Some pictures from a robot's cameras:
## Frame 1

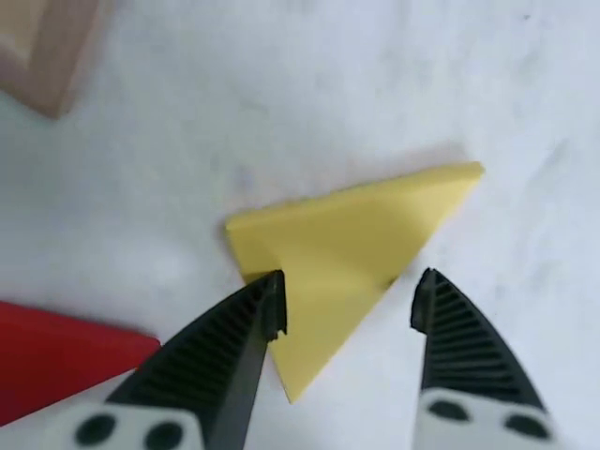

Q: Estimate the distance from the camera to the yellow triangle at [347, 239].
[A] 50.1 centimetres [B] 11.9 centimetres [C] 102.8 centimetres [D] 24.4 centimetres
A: [B] 11.9 centimetres
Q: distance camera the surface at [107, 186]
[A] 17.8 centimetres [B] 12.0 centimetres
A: [B] 12.0 centimetres
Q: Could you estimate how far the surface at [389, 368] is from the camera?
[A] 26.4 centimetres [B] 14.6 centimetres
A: [B] 14.6 centimetres
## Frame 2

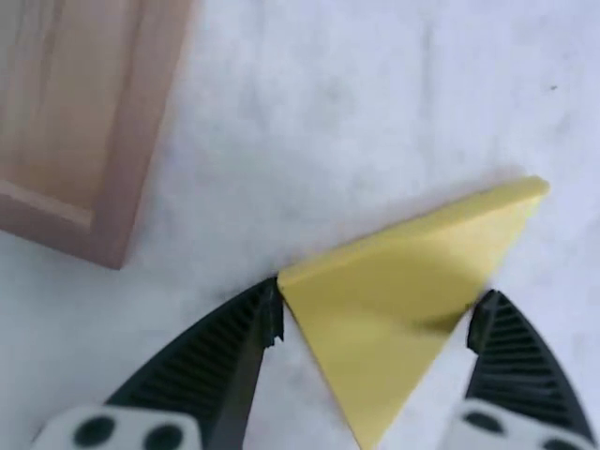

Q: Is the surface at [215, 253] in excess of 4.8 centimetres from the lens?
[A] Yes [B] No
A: [A] Yes
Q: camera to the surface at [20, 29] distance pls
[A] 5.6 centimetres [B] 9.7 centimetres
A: [B] 9.7 centimetres
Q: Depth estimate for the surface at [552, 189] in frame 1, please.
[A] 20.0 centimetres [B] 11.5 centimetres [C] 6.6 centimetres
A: [B] 11.5 centimetres
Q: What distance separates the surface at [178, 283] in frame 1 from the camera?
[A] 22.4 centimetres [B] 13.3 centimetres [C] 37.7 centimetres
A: [B] 13.3 centimetres
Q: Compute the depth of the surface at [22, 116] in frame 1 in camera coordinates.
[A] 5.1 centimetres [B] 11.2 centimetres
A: [B] 11.2 centimetres
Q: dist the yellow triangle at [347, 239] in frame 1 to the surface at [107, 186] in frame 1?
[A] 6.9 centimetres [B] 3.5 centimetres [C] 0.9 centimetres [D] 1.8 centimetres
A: [A] 6.9 centimetres
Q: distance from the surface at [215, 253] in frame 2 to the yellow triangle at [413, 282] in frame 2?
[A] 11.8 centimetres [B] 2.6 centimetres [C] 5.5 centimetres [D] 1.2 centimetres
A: [C] 5.5 centimetres
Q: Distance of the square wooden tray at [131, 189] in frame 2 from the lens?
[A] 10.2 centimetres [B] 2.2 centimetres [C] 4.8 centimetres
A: [A] 10.2 centimetres
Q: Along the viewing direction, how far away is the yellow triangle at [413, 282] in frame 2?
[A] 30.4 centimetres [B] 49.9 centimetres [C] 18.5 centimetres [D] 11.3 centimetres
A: [D] 11.3 centimetres
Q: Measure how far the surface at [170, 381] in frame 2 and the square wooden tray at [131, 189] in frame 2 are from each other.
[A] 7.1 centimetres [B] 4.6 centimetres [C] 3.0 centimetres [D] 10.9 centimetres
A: [B] 4.6 centimetres
